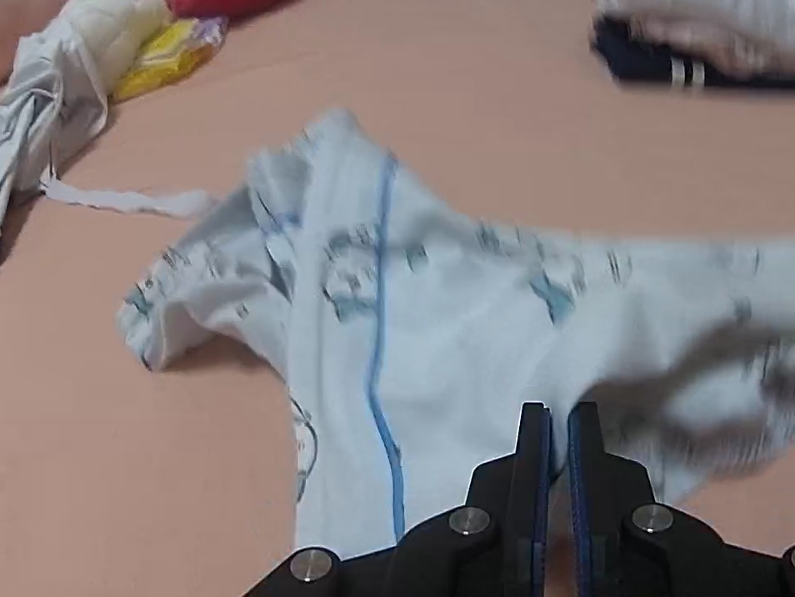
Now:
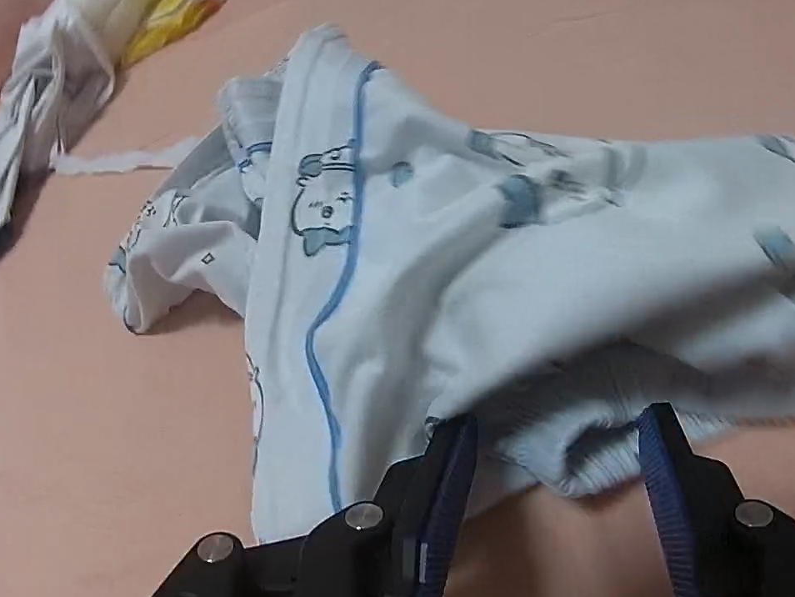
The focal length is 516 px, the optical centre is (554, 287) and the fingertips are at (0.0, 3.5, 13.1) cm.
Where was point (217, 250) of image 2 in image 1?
[250, 304]
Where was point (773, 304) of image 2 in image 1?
[733, 372]
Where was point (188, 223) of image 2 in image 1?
[224, 276]
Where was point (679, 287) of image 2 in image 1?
[657, 360]
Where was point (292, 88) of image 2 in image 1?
[323, 172]
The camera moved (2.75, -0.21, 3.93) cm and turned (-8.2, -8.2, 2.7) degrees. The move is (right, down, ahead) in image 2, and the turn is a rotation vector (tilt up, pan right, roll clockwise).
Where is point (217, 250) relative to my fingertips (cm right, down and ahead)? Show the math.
Same point in image 1: (250, 304)
Lens distortion: too large to triangulate
Estimated depth ≈ 15.5 cm
Right of the camera ≈ -12.0 cm
Down from the camera ≈ -1.3 cm
Offset = (right, down, depth) - fingertips = (-12.0, -1.3, 15.5) - (0.0, 3.5, 13.1) = (-12.0, -4.8, 2.4) cm
If I closed now, would that point be between the fingertips? no
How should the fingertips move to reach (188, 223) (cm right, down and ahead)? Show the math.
Same point in image 1: (224, 276)
Lens distortion: too large to triangulate
Estimated depth ≈ 15.8 cm
Right of the camera ≈ -13.8 cm
Down from the camera ≈ -2.4 cm
Offset = (right, down, depth) - fingertips = (-13.8, -2.4, 15.8) - (0.0, 3.5, 13.1) = (-13.8, -5.9, 2.7) cm
If I closed now, would that point be between the fingertips? no
